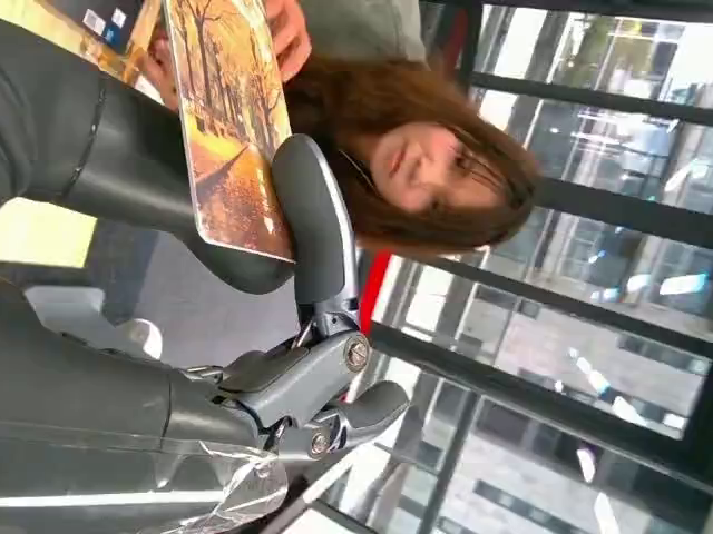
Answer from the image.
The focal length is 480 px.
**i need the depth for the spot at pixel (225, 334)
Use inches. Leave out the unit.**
98.1

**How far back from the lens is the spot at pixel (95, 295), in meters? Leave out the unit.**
1.590

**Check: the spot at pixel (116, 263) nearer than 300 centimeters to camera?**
Yep.

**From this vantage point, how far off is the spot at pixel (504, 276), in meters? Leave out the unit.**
3.283

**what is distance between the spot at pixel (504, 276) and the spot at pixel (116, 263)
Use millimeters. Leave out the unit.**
2445

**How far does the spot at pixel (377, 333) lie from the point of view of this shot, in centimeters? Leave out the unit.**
362.9

